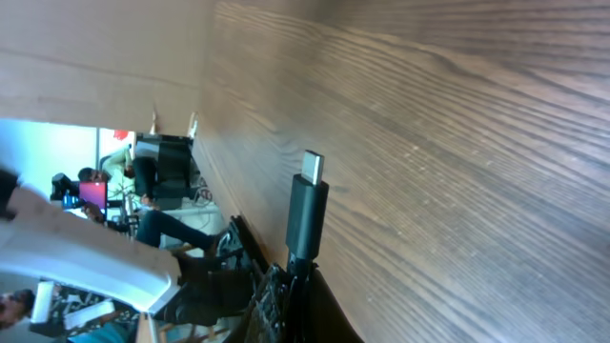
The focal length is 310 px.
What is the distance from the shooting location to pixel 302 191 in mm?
88

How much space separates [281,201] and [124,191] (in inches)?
107.35

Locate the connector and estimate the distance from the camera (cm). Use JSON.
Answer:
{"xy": [307, 206], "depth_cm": 8.7}

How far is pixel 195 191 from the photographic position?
281.2 cm

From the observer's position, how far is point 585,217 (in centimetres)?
18.0

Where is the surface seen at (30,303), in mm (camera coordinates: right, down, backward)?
(-1150, 566, -1300)

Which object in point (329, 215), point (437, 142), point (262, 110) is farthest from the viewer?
point (262, 110)

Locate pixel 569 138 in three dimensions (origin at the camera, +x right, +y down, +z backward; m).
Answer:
(0.163, -0.019, -0.187)

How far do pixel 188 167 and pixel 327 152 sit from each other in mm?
2728

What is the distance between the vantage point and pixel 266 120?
0.517 metres

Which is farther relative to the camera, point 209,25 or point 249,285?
point 209,25

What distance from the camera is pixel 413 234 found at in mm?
276

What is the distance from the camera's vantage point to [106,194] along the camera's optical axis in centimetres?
266.3

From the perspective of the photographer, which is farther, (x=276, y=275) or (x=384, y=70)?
(x=384, y=70)

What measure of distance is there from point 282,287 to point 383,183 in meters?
0.245

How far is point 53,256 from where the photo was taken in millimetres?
293

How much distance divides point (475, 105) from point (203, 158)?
0.686 metres

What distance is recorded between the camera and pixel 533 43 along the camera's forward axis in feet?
0.667
